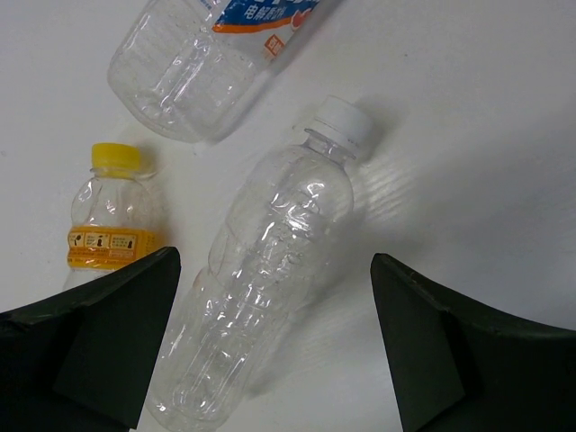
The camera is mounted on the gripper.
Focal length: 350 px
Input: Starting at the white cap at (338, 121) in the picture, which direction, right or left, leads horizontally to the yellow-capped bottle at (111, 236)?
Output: left
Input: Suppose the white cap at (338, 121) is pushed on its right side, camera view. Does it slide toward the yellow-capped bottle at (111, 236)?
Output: yes
